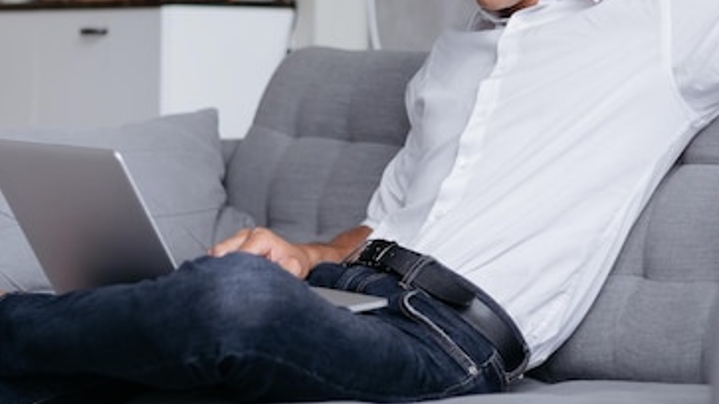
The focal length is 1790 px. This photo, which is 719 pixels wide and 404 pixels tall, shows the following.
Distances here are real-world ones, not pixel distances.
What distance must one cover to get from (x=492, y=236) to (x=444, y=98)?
0.98 ft

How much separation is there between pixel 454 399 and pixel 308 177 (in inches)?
36.0

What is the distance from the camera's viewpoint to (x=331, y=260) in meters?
2.48

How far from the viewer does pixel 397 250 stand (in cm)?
229

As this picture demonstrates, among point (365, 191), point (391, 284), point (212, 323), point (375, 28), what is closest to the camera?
point (212, 323)

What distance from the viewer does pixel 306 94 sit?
301 centimetres

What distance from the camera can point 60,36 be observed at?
4960 mm

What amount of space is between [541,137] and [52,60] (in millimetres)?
2916

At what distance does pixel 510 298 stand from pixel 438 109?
356 millimetres

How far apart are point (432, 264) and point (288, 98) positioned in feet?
2.91

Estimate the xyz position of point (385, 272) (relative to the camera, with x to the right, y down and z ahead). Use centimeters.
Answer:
(3, 9, 229)

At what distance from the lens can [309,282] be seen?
236cm

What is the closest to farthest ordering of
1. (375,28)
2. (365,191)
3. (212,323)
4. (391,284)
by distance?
(212,323) < (391,284) < (365,191) < (375,28)

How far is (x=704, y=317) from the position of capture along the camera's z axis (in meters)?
2.20

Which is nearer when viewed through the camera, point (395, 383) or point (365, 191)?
point (395, 383)

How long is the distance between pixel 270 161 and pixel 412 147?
48 cm

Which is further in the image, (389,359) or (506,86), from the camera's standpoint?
(506,86)

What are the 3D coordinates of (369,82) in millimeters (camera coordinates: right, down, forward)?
(16, -194, 2895)

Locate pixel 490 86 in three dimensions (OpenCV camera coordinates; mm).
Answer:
(175, -155, 2404)

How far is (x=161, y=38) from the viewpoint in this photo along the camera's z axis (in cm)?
452

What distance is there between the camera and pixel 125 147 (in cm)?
292

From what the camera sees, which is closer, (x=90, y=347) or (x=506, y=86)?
(x=90, y=347)

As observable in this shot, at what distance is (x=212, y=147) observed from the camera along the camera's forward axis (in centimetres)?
307
